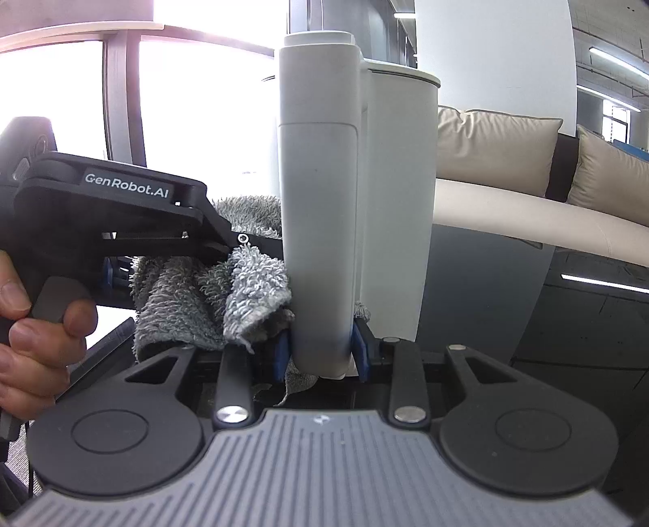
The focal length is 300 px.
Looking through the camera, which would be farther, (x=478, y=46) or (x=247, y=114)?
(x=247, y=114)

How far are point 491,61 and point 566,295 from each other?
5.010 ft

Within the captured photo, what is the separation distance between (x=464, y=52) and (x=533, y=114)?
0.513 meters

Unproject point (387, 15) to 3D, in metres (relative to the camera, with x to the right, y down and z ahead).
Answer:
(1.274, -4.874, 4.397)

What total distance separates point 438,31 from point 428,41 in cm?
9.8

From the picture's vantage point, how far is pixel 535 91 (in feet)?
3.778

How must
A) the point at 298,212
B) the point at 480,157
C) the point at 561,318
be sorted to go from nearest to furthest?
the point at 298,212 < the point at 561,318 < the point at 480,157

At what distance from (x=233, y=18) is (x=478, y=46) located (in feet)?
5.012

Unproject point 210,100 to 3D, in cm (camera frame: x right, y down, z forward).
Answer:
(-65.5, -93.0, 147.9)

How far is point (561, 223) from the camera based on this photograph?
75.5 centimetres

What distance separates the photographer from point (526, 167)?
1099mm

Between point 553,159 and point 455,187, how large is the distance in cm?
61.8

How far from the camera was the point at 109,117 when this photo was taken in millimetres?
857

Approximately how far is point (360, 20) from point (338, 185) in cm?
423.9

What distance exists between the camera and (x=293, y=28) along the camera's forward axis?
1.963m

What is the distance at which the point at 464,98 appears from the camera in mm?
1354

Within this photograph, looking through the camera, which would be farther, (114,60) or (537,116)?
(537,116)

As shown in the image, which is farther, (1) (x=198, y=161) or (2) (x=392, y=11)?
(2) (x=392, y=11)

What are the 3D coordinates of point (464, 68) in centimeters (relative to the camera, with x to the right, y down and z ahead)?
(77.4, -106.0, 127.6)

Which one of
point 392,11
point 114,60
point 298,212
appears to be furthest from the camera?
point 392,11

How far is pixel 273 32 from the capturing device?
1.904 metres

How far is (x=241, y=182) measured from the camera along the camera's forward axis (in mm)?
1941

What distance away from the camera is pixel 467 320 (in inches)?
12.64
